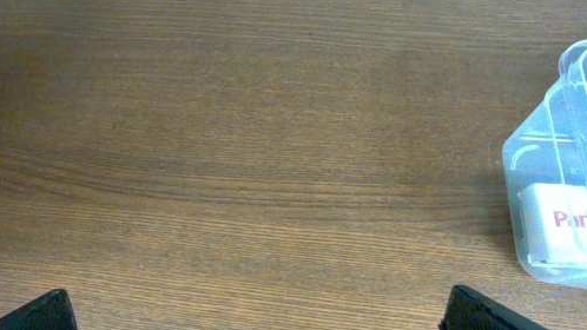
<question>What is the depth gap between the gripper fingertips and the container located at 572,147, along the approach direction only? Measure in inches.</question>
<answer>5.7 in.</answer>
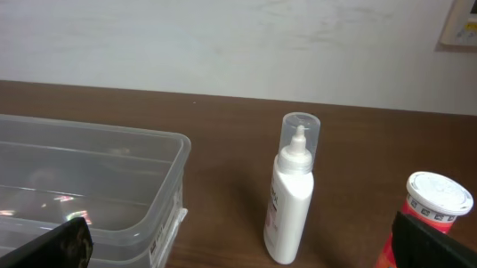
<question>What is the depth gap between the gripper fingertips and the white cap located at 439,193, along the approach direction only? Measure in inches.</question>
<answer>2.7 in.</answer>
